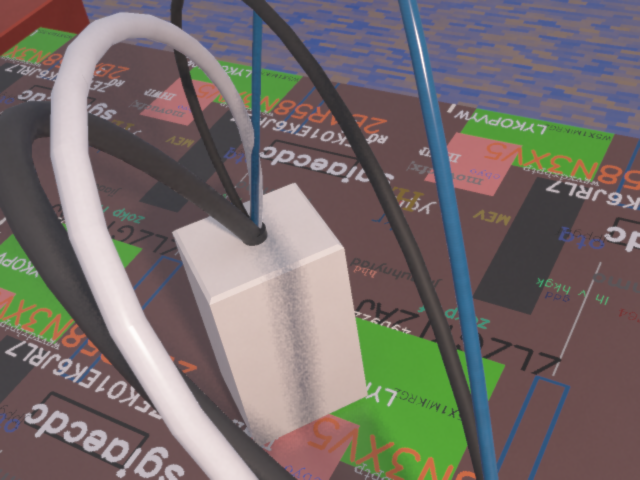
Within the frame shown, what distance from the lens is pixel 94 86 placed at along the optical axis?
0.76m

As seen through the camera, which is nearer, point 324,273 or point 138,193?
point 324,273

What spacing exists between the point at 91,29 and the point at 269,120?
0.52 m

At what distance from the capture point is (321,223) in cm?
40.2

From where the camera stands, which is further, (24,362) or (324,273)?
(24,362)

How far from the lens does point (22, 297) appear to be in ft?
1.86

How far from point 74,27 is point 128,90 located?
1.11 meters

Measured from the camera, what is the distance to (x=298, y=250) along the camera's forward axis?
391mm

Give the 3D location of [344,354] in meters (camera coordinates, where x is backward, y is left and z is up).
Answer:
(-0.438, -0.013, -0.060)

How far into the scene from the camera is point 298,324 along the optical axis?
408 mm

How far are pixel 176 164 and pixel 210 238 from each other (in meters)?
0.09

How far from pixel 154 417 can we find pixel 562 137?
0.35 metres

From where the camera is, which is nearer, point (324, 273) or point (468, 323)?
point (468, 323)

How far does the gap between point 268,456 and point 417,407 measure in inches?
10.95

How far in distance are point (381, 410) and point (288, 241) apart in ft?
0.41

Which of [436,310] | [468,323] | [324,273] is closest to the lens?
[468,323]

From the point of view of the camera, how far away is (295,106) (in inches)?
27.27

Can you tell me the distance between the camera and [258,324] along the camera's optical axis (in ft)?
1.30

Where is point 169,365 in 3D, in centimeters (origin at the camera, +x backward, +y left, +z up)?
(-13.2, 2.4, -2.0)

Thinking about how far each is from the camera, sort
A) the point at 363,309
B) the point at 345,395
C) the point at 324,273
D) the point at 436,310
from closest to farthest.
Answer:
the point at 436,310 < the point at 324,273 < the point at 345,395 < the point at 363,309

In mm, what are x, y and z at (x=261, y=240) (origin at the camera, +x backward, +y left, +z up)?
(-396, 28, 0)

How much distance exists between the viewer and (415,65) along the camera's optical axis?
17.4 centimetres

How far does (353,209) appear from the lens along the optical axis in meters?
0.59
